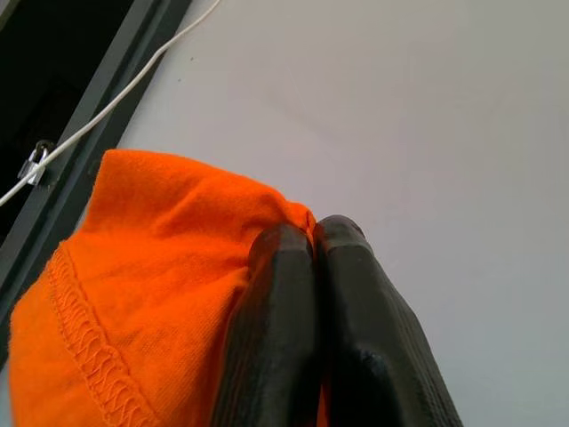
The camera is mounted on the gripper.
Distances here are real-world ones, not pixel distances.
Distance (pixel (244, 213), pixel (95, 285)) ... 5 cm
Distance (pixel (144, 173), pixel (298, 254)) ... 6 cm
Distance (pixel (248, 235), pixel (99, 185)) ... 6 cm
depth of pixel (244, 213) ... 10 cm
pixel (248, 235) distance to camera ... 10 cm
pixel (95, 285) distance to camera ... 11 cm
